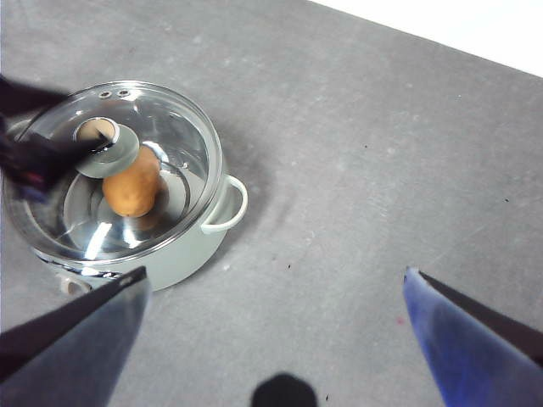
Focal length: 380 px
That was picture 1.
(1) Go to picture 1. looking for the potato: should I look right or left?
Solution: left
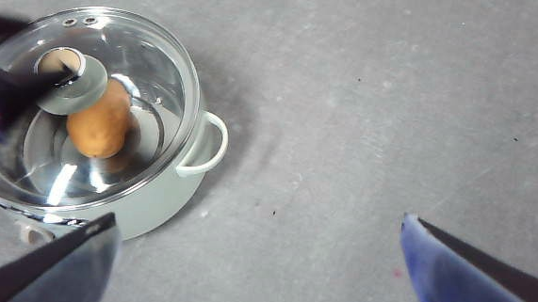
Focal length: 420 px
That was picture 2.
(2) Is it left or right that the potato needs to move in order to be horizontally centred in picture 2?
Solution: right
